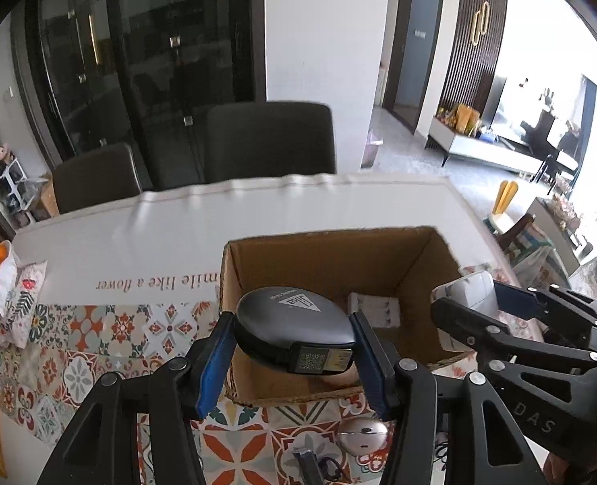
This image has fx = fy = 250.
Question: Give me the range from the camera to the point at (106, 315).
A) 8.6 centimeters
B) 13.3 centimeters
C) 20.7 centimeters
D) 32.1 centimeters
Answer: D

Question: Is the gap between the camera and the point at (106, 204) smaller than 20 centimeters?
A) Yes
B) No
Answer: B

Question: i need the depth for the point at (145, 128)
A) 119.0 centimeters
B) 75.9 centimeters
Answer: A

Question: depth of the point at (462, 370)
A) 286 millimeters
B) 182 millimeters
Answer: A

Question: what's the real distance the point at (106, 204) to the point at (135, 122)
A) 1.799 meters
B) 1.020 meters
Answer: B

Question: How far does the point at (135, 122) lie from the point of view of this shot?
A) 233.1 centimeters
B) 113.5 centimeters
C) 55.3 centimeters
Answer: B

